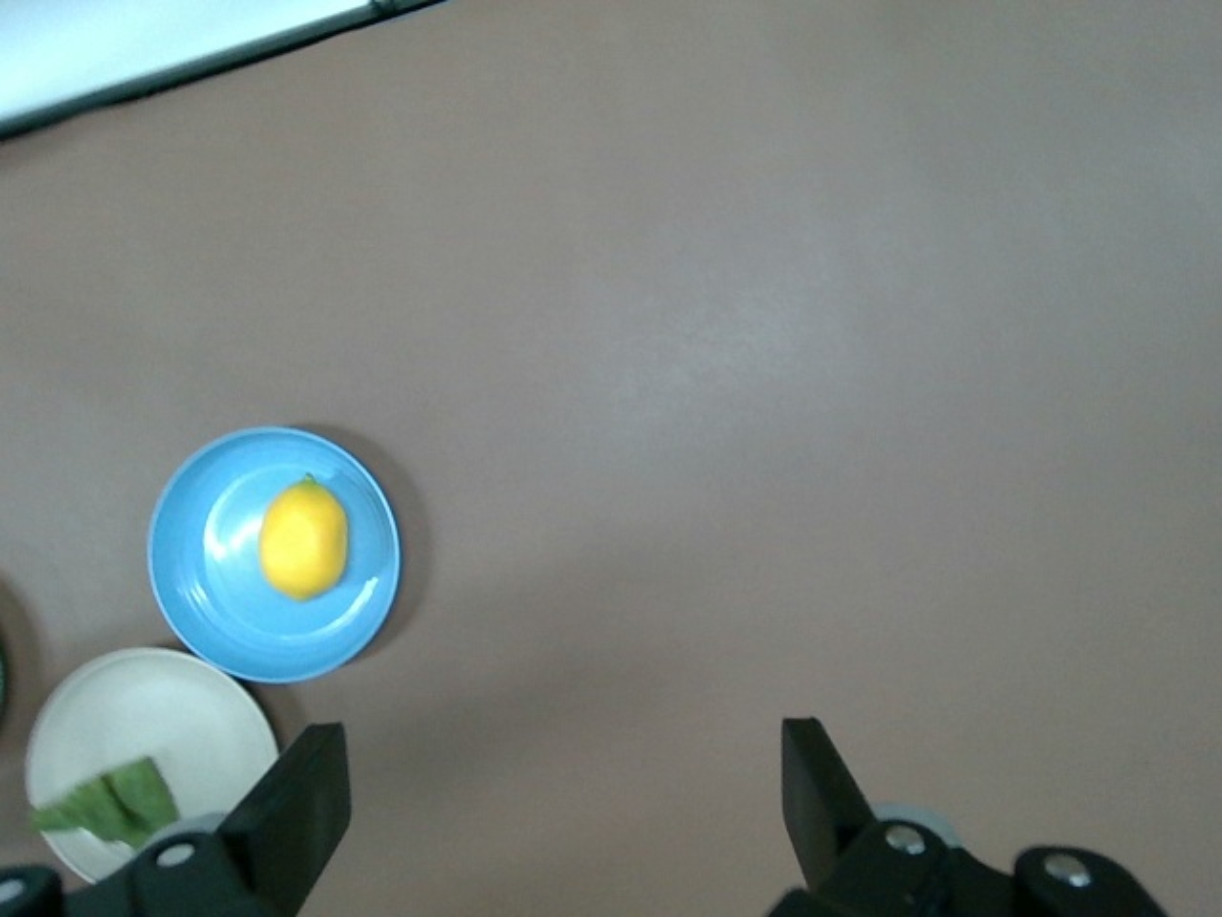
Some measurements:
Q: Which item needs a wide doorway for the arm to carry it through, the lemon or the blue plate at pixel (260, 635)?
A: the blue plate
Q: Turned upside down by a half turn, would the image show the lemon in its left half?
A: no
Q: With the lemon in the right hand and the blue plate at pixel (260, 635) in the left, each pinched across its width, which hand has the larger gap between its fingers, left arm or right arm?
A: left arm
Q: If the blue plate at pixel (260, 635) gets towed away from the middle of the image, which side goes first, left or right?
A: left
